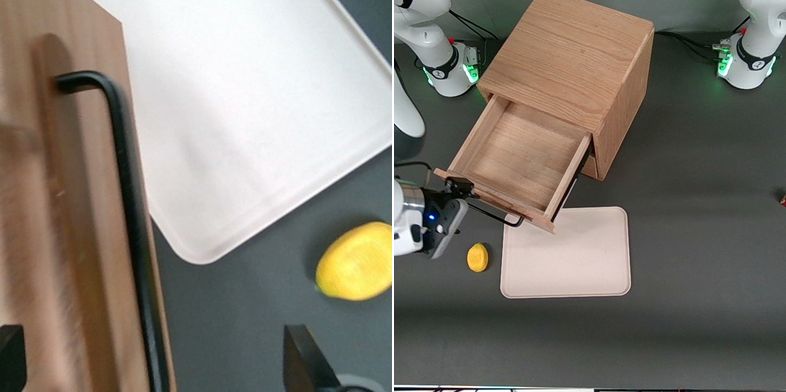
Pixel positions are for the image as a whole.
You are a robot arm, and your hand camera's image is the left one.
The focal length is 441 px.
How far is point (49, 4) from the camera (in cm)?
21.9
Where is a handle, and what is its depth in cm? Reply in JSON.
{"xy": [133, 251], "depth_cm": 19.2}
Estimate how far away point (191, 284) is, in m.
0.47
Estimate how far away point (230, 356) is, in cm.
45.9
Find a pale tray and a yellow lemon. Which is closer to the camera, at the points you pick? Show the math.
Pale tray: pixel (263, 80), depth ≈ 43.6 cm
Yellow lemon: pixel (361, 260), depth ≈ 37.8 cm
Comparison: 37.8 < 43.6
Closer: yellow lemon
